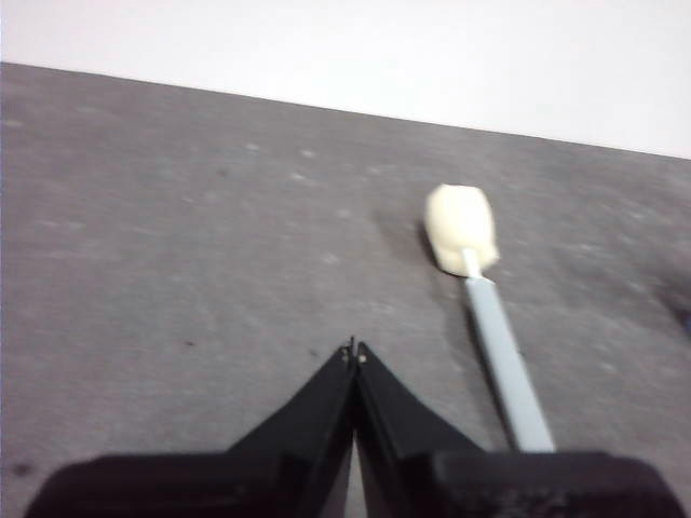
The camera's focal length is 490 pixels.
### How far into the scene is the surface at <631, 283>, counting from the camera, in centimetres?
About 46 centimetres.

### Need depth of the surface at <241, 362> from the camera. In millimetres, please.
About 279 millimetres.

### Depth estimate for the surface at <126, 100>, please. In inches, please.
About 23 inches.

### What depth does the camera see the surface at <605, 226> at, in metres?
About 0.56 metres.

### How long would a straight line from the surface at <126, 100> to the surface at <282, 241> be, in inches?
About 13 inches.

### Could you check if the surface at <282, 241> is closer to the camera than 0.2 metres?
No.

